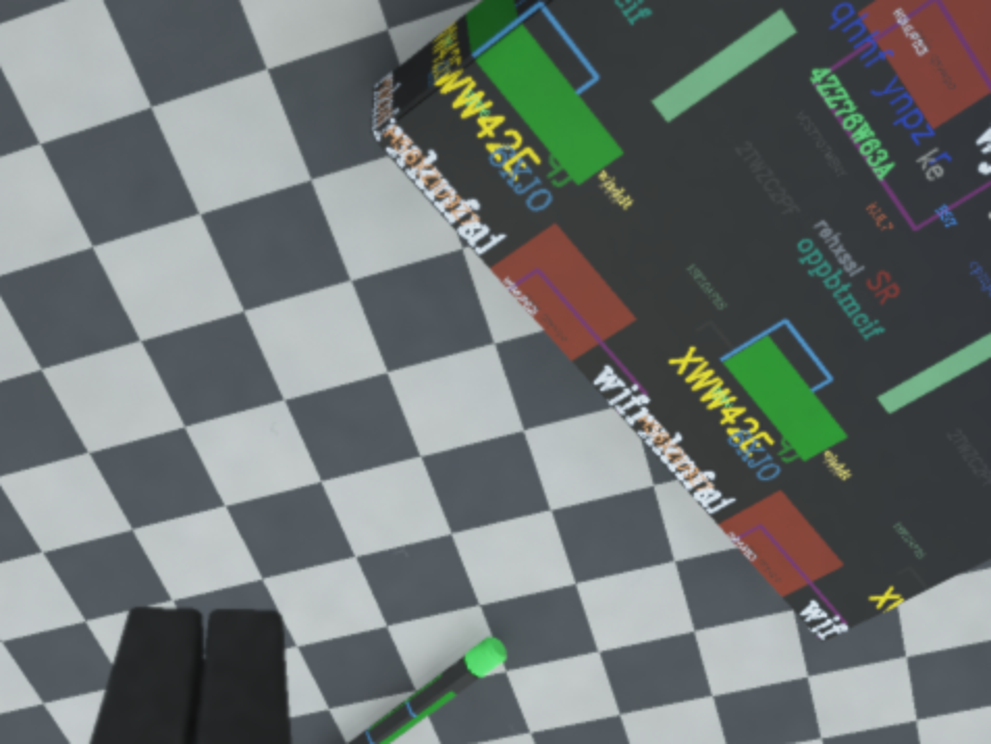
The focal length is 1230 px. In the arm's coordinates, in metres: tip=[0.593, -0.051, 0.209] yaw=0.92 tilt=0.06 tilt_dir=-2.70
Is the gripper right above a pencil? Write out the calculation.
Pencil: pixel (402, 720)
Where the gripper would land: (296, 152)
Error right in the image ~ 0.032 m
Error up in the image ~ -0.157 m
Image right, in the arm's axes = (cos(yaw), sin(yaw)) = (cos(0.92), sin(0.92)) = (0.606, 0.796)
Image up, in the arm's axes = (-sin(yaw), cos(yaw)) = (-0.796, 0.606)
Move = error right * image right + error up * image up = 0.032 * (0.606, 0.796) + (-0.157) * (-0.796, 0.606) = (0.144, -0.070) m
Goal = tip + move = (0.593, -0.051) + (0.144, -0.070) = (0.737, -0.121) m
Distance to move = sqrt(0.144**2 + (-0.070)**2) = 0.160 m
Lined up (within 0.02 m)? 0.160 >= 0.02, so no
